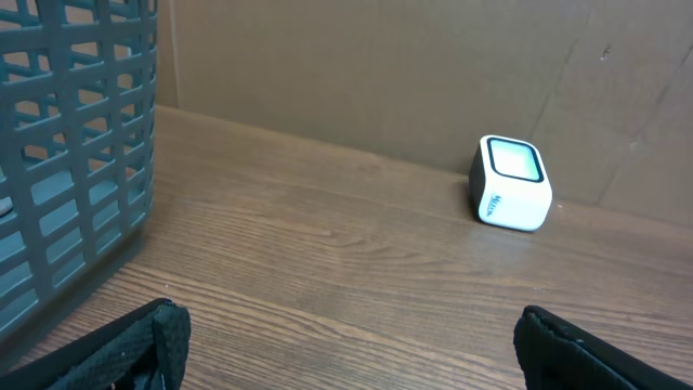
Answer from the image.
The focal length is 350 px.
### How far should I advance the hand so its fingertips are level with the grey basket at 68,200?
123 millimetres.

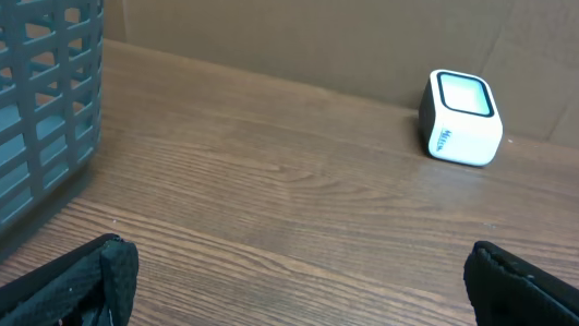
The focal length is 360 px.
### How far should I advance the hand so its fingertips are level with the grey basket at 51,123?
164 millimetres.

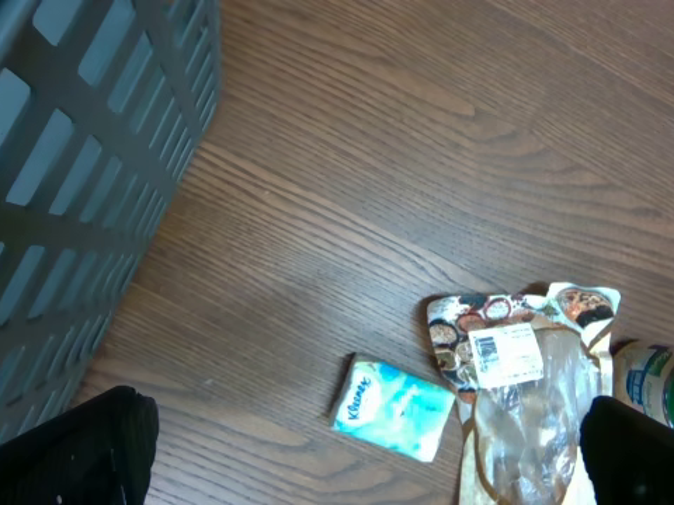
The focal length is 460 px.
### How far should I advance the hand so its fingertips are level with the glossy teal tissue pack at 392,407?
161 millimetres.

